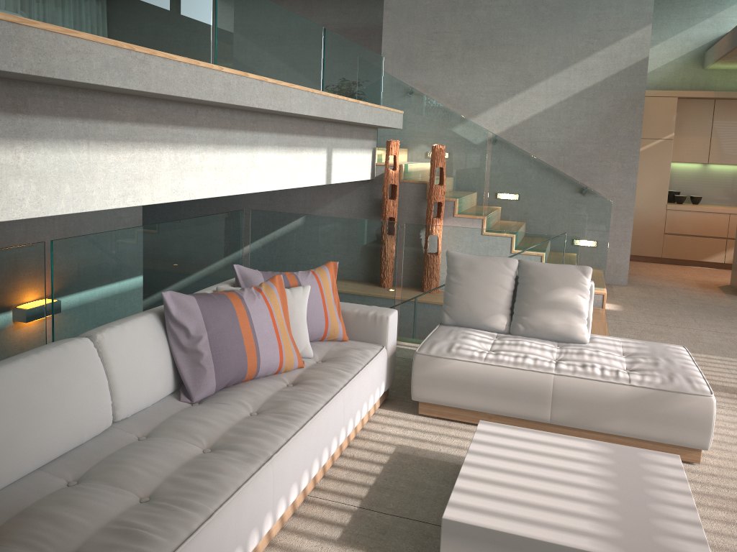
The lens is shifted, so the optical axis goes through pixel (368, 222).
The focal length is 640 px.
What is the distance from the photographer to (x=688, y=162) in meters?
9.88

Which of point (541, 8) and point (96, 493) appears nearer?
point (96, 493)

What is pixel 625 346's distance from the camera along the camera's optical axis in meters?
4.00

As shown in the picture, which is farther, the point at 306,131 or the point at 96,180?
the point at 306,131

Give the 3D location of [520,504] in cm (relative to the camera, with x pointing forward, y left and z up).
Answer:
(241, -58, -107)

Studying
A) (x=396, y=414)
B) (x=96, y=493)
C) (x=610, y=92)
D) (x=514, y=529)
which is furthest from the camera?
(x=610, y=92)

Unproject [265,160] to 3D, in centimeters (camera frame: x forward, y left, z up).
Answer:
(469, 76, 46)

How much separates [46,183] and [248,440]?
1421 mm

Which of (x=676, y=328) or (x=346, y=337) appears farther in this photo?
(x=676, y=328)

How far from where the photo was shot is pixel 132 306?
4.17 meters

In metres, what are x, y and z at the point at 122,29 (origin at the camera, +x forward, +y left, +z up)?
(3.04, 1.17, 0.93)

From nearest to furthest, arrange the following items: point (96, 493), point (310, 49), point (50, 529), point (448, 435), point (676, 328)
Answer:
point (50, 529) → point (96, 493) → point (448, 435) → point (310, 49) → point (676, 328)

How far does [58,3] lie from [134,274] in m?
1.98

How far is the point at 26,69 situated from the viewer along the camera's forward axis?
2.29 m

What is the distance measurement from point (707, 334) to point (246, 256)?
5.08 metres

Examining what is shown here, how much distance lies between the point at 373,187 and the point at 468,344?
363 centimetres

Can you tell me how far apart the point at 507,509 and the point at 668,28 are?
9381mm

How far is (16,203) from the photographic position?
264cm

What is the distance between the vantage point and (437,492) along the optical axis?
2.93m

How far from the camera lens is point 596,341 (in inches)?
160

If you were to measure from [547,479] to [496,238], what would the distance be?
2.44 meters

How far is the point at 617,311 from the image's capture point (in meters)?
6.50

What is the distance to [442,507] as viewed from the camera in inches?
110
